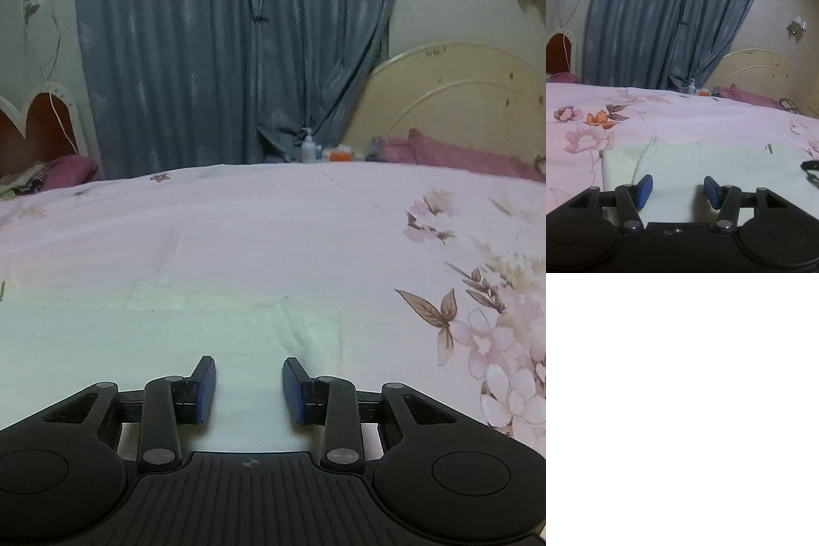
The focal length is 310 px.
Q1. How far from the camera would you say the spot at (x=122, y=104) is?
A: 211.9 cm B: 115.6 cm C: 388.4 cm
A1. B

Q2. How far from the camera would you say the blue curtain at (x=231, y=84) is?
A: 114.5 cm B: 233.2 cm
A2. A

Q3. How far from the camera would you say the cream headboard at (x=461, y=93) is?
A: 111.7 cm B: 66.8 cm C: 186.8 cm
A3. A

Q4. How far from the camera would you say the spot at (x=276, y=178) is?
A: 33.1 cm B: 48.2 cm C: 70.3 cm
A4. A

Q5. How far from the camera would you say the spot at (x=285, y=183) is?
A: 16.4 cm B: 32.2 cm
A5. B

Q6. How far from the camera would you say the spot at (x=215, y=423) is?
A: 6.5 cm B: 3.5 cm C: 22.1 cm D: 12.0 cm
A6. D

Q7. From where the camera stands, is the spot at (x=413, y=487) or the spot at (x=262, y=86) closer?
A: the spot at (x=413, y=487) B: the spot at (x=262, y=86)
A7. A

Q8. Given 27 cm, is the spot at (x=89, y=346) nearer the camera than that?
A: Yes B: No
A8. A

